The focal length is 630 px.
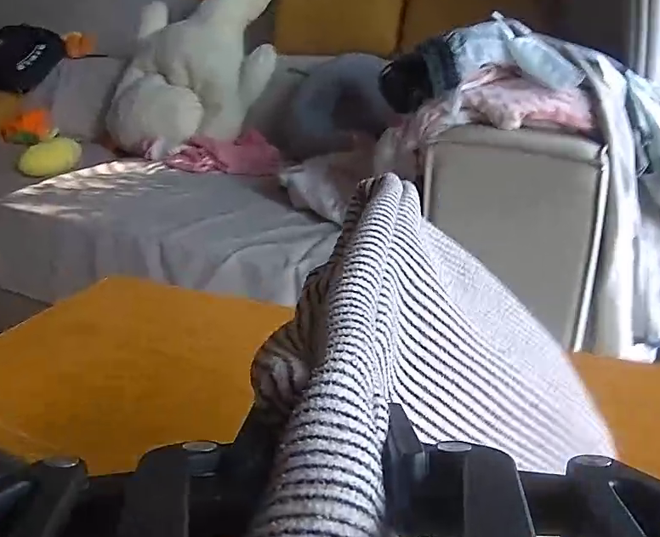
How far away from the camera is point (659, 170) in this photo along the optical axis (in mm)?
947

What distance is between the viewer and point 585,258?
79.0cm

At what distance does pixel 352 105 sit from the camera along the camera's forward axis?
1458mm

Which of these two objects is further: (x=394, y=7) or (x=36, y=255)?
(x=394, y=7)

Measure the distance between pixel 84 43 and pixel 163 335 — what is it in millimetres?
1943

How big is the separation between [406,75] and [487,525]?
94.7 cm

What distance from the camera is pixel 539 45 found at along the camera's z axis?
801mm

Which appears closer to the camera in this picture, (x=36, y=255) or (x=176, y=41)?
(x=36, y=255)

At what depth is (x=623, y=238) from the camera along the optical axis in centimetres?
86.4

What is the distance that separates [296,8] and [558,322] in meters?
1.213

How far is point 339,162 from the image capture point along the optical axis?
3.958 feet

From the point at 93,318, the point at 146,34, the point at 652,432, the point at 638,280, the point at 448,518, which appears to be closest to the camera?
the point at 448,518

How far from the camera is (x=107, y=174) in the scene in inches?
56.30

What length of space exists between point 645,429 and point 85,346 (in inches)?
16.78

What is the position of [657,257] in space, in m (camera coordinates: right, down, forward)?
(0.592, -0.020, 1.043)

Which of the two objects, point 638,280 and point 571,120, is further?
point 638,280

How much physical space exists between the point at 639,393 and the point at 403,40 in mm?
1337

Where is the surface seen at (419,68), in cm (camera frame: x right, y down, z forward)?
(13.7, -30.3, 92.8)

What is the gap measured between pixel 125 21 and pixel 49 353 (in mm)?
1909

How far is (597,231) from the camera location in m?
0.774

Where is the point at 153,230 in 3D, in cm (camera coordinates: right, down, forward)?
(-31.4, -6.8, 110.5)

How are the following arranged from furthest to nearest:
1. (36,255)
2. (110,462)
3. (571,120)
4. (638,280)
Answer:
(36,255) → (638,280) → (571,120) → (110,462)

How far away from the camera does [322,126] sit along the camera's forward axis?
4.814ft
